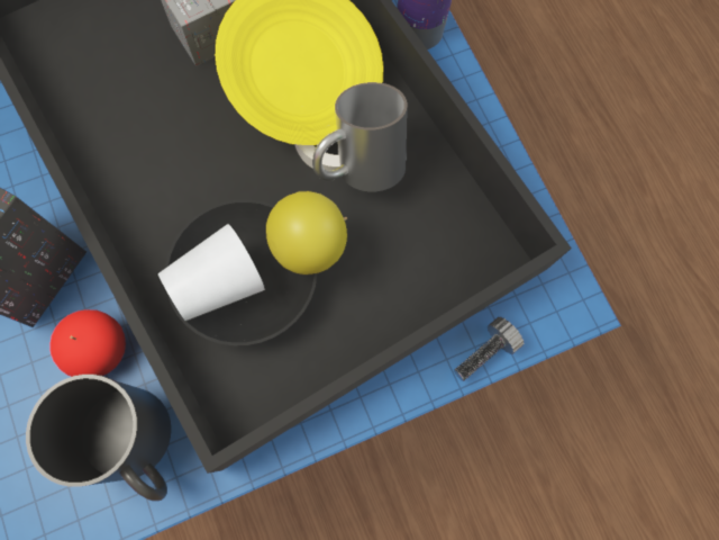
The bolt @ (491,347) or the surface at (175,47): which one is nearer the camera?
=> The bolt @ (491,347)
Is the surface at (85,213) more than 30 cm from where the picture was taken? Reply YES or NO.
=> YES
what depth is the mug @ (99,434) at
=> 62.6 cm
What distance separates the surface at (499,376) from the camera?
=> 65.9 cm
